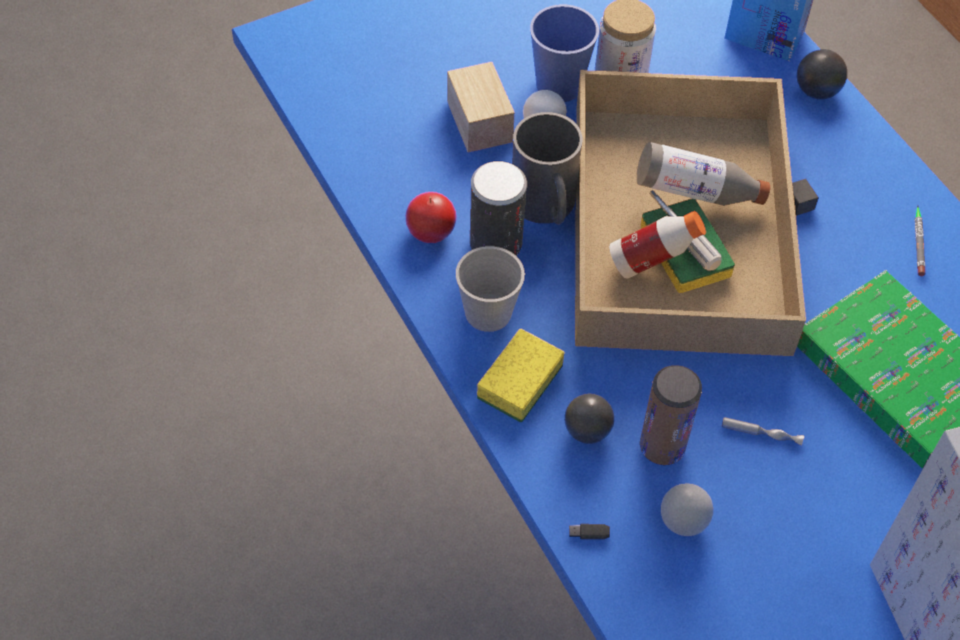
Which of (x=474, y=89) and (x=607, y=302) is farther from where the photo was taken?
(x=474, y=89)

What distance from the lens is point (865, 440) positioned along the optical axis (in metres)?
1.677

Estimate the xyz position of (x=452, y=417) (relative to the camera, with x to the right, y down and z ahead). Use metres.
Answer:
(-0.050, 0.178, 2.663)

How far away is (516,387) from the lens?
1673 millimetres

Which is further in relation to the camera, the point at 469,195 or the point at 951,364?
the point at 469,195

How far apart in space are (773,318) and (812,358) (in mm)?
91

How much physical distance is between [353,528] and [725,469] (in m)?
1.029

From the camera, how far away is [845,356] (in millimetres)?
1700

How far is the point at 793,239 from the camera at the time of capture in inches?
68.72

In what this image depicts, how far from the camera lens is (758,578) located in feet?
5.174

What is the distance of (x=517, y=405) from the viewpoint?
1.660m

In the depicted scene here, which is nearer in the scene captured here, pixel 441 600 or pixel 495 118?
pixel 495 118

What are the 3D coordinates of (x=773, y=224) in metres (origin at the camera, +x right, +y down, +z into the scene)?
(0.371, -0.121, 1.850)

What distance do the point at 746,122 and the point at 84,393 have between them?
4.464 feet

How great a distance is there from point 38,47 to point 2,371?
83.4 cm

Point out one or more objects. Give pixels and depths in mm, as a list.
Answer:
- pen [920, 244]: 1828 mm

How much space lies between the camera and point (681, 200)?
6.131 ft

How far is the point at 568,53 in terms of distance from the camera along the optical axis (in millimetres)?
1870
